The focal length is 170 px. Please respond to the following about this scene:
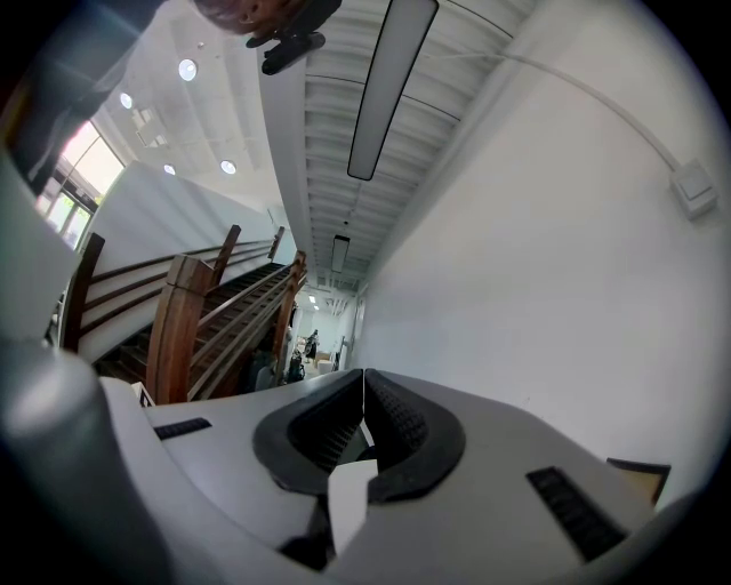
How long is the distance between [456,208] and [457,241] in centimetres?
21.4

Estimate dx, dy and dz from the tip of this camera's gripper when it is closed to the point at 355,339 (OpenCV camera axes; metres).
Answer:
(-0.177, 0.969, 3.136)

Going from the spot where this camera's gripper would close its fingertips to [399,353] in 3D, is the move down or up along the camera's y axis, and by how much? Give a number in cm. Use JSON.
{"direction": "down", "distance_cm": 44.9}

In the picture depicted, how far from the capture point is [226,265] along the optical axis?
9.555 feet

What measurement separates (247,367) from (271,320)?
928 mm

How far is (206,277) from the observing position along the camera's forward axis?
0.697 m

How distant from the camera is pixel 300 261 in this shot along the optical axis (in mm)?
2913

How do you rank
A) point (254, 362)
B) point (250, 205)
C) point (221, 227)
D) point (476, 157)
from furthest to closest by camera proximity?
point (250, 205)
point (221, 227)
point (254, 362)
point (476, 157)

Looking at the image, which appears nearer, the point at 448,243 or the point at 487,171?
the point at 487,171

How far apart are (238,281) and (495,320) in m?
4.075

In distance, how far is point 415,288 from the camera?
3.997 ft

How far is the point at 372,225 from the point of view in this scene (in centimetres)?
226.8

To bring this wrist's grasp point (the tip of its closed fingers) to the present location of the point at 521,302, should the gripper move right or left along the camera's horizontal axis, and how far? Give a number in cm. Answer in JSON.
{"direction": "right", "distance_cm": 48.0}

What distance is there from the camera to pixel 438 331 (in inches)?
32.74

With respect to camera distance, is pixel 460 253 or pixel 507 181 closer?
pixel 507 181

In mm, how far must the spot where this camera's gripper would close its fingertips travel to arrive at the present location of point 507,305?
594

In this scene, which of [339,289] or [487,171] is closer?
[487,171]

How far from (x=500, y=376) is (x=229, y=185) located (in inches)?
159.98

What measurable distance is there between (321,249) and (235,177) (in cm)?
199.9

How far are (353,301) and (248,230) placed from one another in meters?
2.954

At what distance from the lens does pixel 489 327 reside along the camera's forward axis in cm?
52.3

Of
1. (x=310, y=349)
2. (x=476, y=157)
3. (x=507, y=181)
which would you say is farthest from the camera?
(x=310, y=349)

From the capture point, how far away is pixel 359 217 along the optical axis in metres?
2.148

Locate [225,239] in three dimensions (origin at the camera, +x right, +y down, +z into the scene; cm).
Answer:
(-270.6, -92.3, 274.7)

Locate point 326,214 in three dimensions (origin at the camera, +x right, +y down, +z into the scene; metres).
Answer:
(-0.519, -0.964, 2.157)

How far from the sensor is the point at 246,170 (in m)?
2.098

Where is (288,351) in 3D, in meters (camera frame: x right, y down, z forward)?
(-1.665, 1.395, 3.431)
